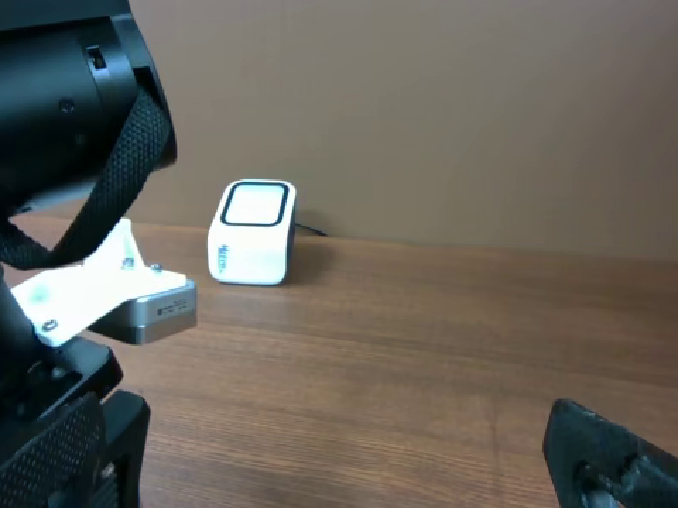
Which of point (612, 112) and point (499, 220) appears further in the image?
point (499, 220)

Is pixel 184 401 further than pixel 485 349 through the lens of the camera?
No

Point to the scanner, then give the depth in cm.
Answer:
(253, 233), 50.3 cm

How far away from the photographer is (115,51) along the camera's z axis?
0.128m

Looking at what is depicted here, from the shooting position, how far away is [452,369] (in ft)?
1.304

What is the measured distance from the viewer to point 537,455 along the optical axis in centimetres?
31.8

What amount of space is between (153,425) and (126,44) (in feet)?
0.930

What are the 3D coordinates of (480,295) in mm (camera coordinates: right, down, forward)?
(156, 46, 511)

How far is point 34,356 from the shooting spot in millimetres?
162

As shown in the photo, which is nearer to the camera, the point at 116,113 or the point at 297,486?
the point at 116,113

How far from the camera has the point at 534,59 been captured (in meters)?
0.518

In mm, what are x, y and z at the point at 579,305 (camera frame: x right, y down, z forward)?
(258, 55, 497)

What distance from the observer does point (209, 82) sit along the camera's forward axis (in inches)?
22.79

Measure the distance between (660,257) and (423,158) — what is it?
0.332 metres

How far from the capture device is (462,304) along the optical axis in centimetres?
49.4

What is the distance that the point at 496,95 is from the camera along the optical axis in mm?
540

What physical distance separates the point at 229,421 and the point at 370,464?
0.108 meters

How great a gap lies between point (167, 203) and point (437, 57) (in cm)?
41.8
